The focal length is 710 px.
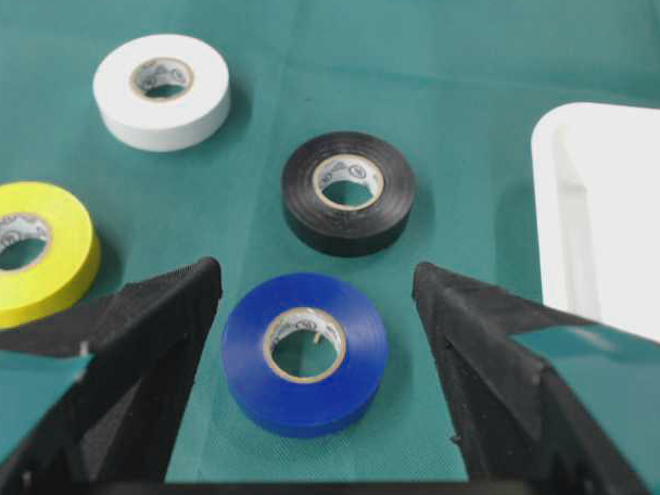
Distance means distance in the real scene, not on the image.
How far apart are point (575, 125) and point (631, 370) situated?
1.005ft

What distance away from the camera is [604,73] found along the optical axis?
443mm

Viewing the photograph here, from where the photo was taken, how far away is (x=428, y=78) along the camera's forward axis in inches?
17.18

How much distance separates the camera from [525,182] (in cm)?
39.2

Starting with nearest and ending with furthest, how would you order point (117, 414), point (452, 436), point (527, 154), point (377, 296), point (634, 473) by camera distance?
1. point (634, 473)
2. point (117, 414)
3. point (452, 436)
4. point (377, 296)
5. point (527, 154)

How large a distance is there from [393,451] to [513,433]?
0.649ft

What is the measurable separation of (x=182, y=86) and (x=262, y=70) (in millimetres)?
50

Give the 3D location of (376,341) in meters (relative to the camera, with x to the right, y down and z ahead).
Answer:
(0.021, 0.042, 0.315)

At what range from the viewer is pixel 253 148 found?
0.401 metres

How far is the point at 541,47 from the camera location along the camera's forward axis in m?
0.455

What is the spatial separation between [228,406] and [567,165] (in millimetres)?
220

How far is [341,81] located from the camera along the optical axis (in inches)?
17.02

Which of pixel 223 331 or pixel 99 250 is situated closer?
pixel 223 331

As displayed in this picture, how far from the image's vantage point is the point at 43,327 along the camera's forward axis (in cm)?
10.3

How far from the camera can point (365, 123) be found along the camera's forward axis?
16.29 inches

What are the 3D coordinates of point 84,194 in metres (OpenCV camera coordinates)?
(-0.132, -0.028, 0.379)

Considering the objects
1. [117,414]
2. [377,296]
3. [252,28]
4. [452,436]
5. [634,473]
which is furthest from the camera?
[252,28]

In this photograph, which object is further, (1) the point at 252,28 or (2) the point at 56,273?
(1) the point at 252,28

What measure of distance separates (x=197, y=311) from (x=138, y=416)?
0.026m

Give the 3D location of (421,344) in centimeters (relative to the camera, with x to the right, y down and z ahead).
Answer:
(4.4, 4.6, 33.5)

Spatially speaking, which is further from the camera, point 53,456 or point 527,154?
point 527,154

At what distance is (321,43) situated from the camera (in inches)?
17.77

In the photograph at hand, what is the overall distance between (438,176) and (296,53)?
127mm
